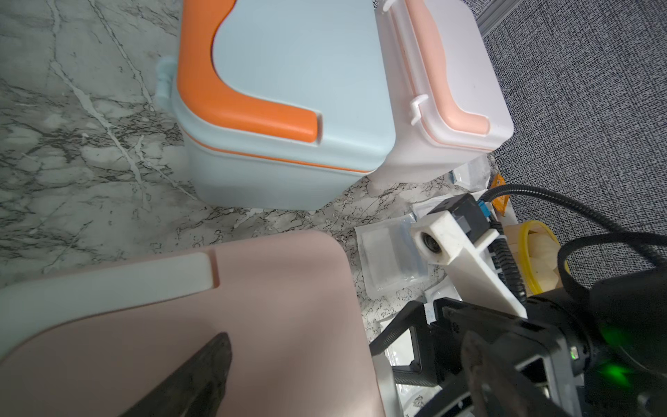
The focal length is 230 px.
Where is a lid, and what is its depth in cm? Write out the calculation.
Location: (279, 70)
Endpoints: (177, 86), (386, 86)
Size in the image = 386 - 177 = 209 px
Actual size ≈ 14.3 cm
Distance = focal length × actual size / size in the image = 230 × 14.3 / 209 = 15.7 cm
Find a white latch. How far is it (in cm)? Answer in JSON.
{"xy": [422, 97], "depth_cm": 24.6}
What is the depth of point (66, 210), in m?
0.191
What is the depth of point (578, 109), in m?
0.516
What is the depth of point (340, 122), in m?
0.157
